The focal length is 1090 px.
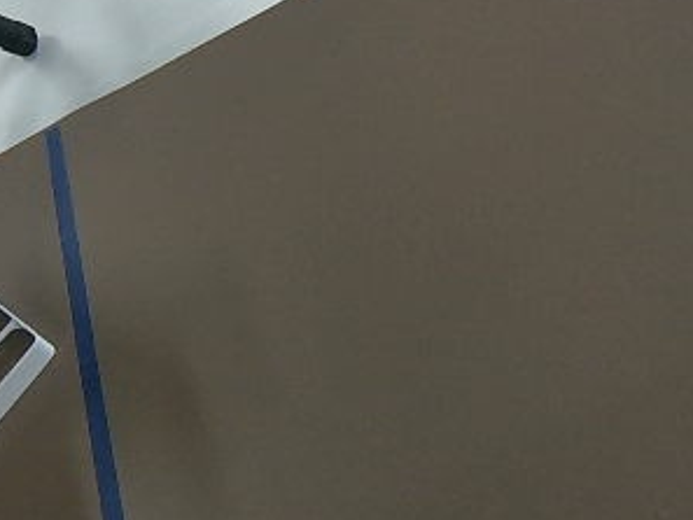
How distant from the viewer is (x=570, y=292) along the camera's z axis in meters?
0.442

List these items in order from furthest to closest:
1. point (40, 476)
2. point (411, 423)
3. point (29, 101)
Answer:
point (29, 101) → point (40, 476) → point (411, 423)

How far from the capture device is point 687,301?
16.49 inches

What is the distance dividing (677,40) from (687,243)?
0.111 meters

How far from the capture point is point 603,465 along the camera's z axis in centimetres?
39.7

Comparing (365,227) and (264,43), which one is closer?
(365,227)

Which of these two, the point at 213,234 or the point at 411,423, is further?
the point at 213,234

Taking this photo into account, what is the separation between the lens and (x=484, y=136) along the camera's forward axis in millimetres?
505

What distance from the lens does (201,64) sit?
0.614 metres

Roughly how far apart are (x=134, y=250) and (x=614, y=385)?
260 mm

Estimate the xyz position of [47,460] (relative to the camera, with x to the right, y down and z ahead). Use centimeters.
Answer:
(-13.6, 9.1, 50.2)

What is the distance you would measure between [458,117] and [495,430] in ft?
0.541

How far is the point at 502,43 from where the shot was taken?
53.2 cm

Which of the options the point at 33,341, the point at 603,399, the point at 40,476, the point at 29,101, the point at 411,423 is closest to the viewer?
the point at 603,399

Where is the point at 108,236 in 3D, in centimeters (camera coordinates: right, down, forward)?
(-12.3, -1.2, 56.8)

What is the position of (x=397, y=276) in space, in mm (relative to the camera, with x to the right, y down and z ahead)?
(23, 7, 481)

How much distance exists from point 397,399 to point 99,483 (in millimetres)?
141

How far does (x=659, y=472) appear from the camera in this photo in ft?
1.271

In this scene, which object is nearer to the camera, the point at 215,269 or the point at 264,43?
the point at 215,269

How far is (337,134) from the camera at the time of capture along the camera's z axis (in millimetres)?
543

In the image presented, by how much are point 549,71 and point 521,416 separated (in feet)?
0.584

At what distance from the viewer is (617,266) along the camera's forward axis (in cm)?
44.0

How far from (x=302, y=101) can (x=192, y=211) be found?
0.265 ft
